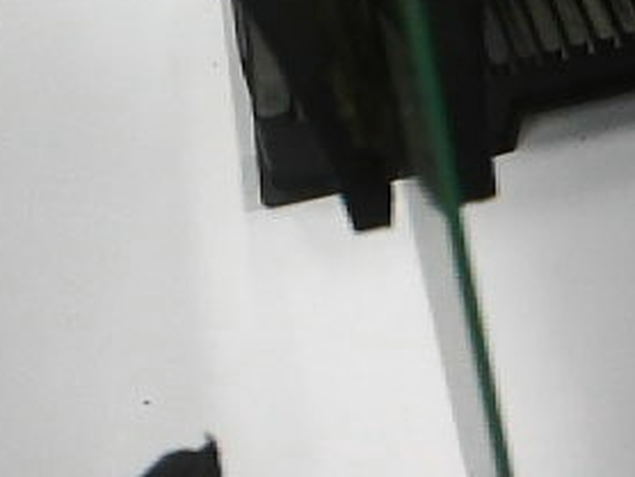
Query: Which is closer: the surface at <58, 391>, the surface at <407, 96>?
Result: surface at <407, 96>
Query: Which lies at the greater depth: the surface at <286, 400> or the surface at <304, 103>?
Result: surface at <286, 400>
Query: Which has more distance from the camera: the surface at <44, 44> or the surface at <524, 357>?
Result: surface at <44, 44>
